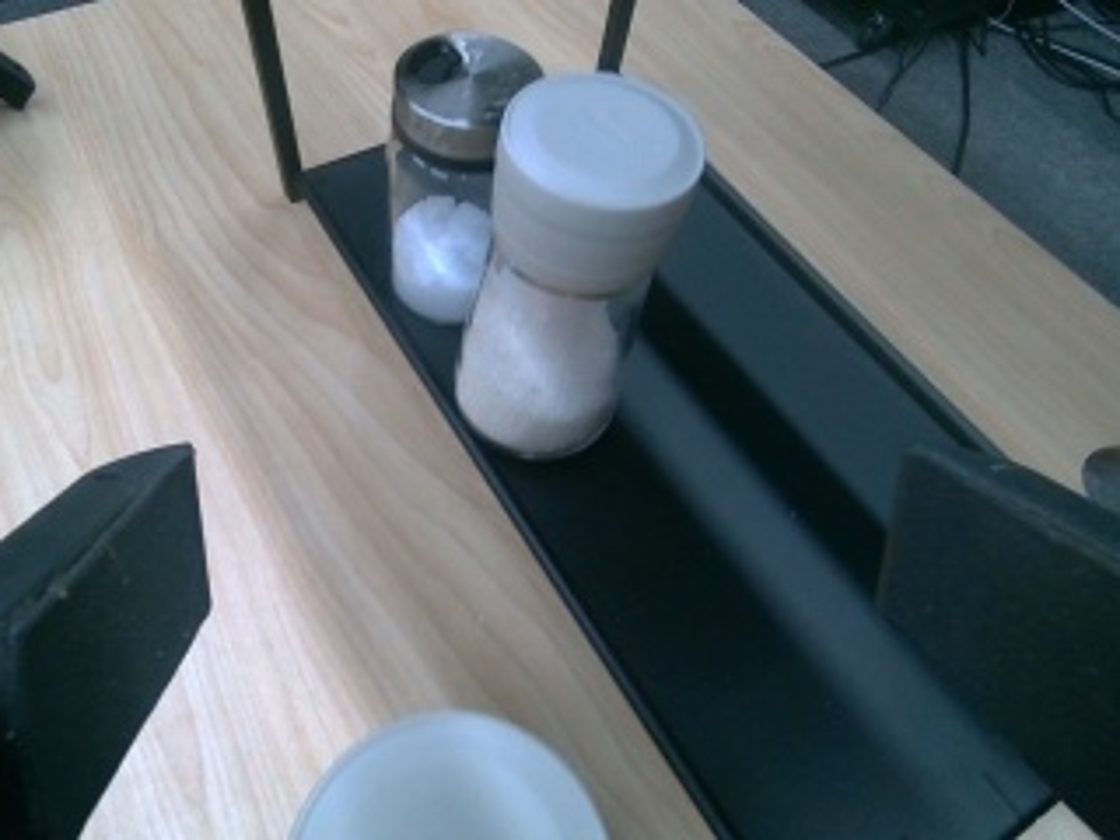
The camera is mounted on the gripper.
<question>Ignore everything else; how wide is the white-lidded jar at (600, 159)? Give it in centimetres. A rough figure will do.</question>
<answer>approximately 5 cm</answer>
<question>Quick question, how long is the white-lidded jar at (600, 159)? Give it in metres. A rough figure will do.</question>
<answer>approximately 0.14 m</answer>
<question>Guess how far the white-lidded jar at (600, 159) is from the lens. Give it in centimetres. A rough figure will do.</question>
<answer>approximately 21 cm</answer>
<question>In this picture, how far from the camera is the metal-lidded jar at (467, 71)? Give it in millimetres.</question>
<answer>approximately 278 mm</answer>
